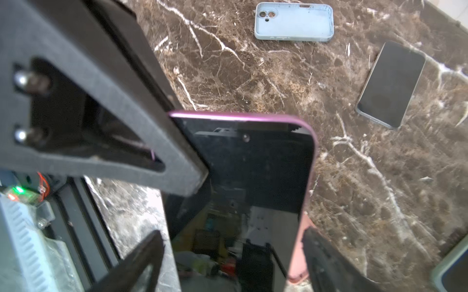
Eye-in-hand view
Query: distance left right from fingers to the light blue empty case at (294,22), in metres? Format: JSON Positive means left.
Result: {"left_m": -0.123}
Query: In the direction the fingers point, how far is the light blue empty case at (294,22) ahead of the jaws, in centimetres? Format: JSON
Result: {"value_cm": 32.7}
